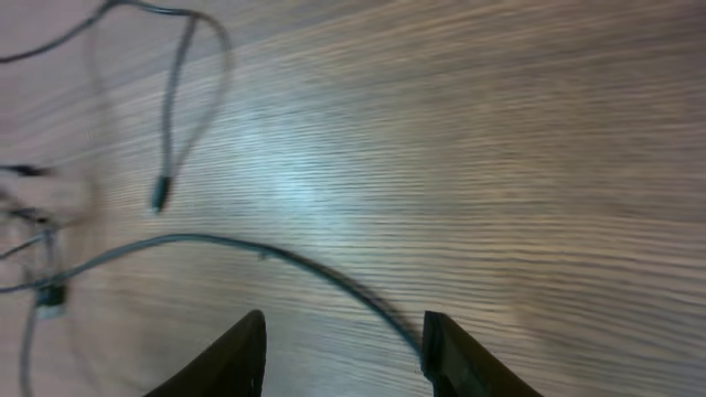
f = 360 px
### what is the distance from camera to the point at [64, 344] minus the distance to the point at [339, 333]
Answer in meters.
That's about 0.123 metres.

### the point at [549, 381] vs the point at [221, 172], which is further away
The point at [221, 172] is the more distant one.

### How far does the camera sit from the point at [458, 242], in meters?
0.153 metres.

### I'd like to know the distance between the point at [458, 242] and the point at [492, 361]. Answer in meters.
Around 0.089 metres, point to point.

### Is the point at [638, 52] at less than 0.27 metres from the camera?
Yes.

